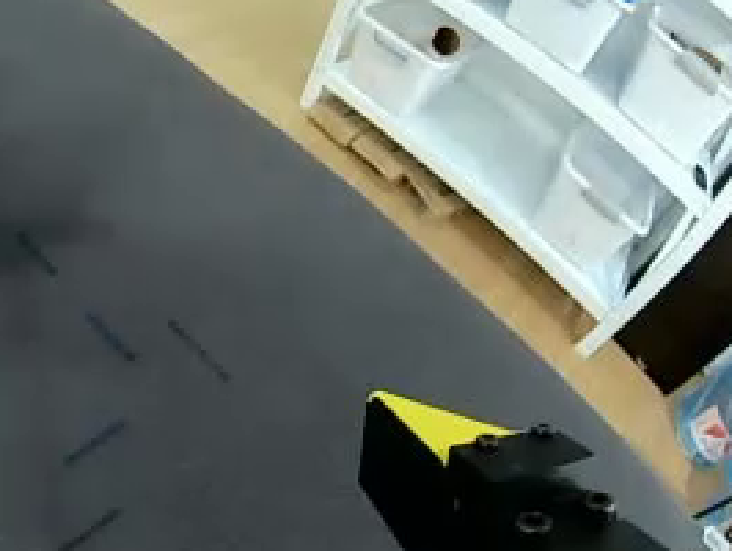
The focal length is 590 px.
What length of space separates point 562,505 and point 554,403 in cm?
33.5

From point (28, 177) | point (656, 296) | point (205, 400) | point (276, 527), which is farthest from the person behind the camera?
point (656, 296)

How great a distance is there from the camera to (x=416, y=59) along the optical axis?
146.6 centimetres

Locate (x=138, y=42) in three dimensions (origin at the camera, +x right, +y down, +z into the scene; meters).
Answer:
(-0.186, -0.198, 0.437)

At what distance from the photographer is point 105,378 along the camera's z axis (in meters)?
0.265

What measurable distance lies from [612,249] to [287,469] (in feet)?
4.516

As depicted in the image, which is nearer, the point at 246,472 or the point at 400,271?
the point at 246,472

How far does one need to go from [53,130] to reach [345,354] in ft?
0.796

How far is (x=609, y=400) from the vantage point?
1.528m

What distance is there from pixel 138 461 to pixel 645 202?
1.484m

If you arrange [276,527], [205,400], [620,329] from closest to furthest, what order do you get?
[276,527] < [205,400] < [620,329]

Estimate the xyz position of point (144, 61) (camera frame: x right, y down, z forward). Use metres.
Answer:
(-0.174, -0.174, 0.424)

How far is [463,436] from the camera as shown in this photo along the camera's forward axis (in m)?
0.099

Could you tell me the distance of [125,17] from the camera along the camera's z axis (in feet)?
1.488

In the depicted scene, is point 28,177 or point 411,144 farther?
point 411,144

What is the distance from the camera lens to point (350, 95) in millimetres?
1631

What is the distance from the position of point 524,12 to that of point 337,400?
4.038ft

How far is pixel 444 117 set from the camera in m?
1.682

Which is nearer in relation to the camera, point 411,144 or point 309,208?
point 309,208

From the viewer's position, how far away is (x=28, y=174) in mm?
311

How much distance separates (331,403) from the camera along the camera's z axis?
31.5 centimetres

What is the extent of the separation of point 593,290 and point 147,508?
4.816ft

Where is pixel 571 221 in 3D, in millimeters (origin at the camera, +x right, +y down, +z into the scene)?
(554, -122, 1483)
